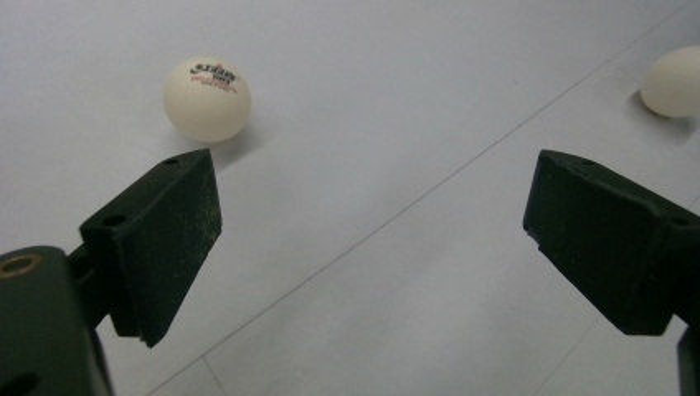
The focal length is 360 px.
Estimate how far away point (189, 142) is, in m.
0.18
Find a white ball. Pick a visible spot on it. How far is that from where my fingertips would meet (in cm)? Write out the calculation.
Where the fingertips would meet: at (365, 182), depth ≈ 10.8 cm
White ball: at (205, 91), depth ≈ 15.2 cm
Ahead = object depth − fingertip depth = 15.2 − 10.8 = 4.4 cm
Right of the fingertips ≈ -6.6 cm
Down from the fingertips ≈ -4.1 cm
Straight-line distance = √(ahead² + right² + down²) = √(4.4² + (-6.6)² + (-4.1)²) = 8.9 cm
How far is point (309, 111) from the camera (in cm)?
19.9
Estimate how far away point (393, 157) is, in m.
0.19
